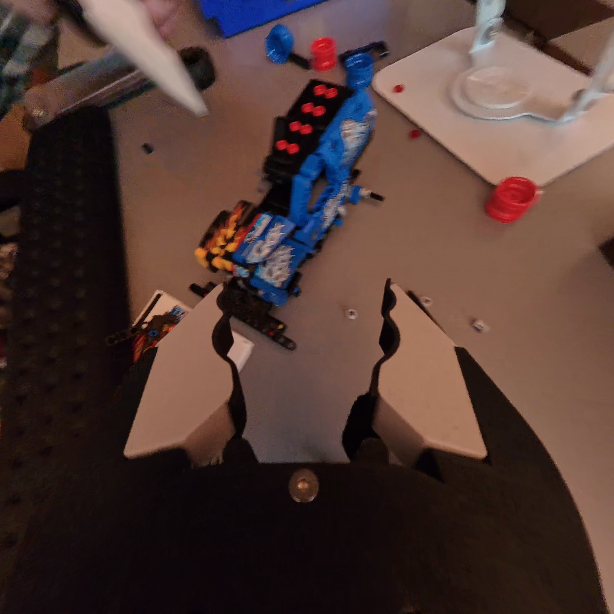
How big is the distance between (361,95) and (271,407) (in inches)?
8.60

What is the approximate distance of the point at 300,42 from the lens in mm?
356

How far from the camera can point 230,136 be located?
301 mm

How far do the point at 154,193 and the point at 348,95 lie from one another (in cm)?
22.5

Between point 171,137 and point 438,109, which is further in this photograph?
point 171,137

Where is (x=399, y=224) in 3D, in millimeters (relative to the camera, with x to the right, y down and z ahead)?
(84, -74, 232)

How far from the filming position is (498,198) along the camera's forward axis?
0.681ft

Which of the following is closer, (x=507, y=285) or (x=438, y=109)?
(x=507, y=285)

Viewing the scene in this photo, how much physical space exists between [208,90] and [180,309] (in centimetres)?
31.0

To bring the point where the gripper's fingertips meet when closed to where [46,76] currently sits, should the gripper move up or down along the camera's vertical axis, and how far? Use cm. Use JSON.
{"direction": "up", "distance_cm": 34.1}

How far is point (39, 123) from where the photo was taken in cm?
34.9

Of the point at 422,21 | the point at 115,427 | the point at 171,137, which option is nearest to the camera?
the point at 115,427

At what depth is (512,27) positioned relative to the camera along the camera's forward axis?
31.7cm

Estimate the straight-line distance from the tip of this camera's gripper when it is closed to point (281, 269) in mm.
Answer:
23

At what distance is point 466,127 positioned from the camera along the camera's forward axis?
0.260 m

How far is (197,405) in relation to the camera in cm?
6.8

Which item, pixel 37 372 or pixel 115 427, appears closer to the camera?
pixel 115 427

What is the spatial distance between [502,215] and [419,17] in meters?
0.336

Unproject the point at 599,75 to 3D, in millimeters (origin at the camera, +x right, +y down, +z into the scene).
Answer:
(229, -181, 202)

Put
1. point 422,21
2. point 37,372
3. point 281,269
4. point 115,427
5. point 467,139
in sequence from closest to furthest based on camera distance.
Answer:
point 115,427 < point 281,269 < point 37,372 < point 467,139 < point 422,21

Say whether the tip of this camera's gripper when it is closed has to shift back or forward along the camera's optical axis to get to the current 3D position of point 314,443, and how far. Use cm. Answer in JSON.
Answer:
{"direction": "forward", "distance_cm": 2.3}

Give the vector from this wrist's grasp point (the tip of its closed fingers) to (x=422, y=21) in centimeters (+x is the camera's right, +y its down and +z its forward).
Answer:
(15.3, -36.2, 18.8)

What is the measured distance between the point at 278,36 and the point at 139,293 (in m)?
0.355

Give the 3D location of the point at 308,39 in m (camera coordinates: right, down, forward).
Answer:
(0.002, -0.369, 0.355)

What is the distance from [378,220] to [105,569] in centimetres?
24.9

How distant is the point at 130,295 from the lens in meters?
0.236

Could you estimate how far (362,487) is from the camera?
0.161 ft
